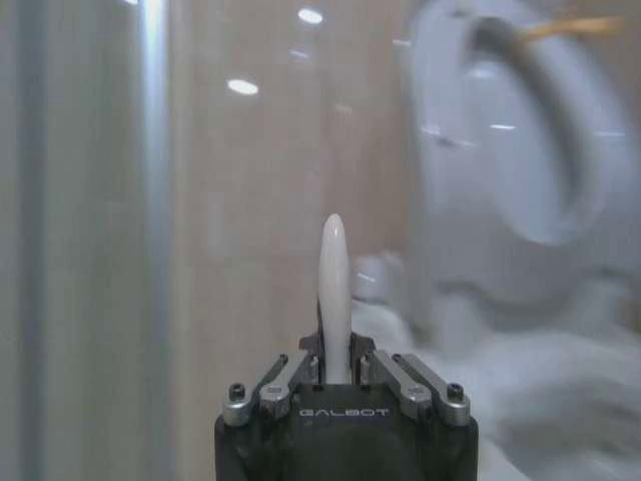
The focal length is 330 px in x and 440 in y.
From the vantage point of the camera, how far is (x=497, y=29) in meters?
0.554

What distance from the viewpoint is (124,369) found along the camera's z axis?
0.525 meters

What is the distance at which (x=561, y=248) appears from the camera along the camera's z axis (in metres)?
0.470

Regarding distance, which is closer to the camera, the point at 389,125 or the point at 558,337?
the point at 558,337

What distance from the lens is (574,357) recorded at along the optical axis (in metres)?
0.480

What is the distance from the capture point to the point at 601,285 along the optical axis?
0.498 meters

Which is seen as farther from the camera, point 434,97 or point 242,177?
point 242,177

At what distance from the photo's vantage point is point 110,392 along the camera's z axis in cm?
52.0

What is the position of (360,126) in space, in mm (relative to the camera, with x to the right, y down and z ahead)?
(82, -191, 696)

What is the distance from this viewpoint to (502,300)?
481mm

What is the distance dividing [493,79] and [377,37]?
27.7cm

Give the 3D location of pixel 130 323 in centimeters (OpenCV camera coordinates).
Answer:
(-31.3, 9.5, 53.5)

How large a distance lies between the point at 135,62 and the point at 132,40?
1.33 inches

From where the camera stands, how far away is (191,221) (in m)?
0.605

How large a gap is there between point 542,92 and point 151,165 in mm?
676

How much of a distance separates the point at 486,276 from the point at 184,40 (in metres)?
0.626

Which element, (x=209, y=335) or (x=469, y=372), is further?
(x=209, y=335)
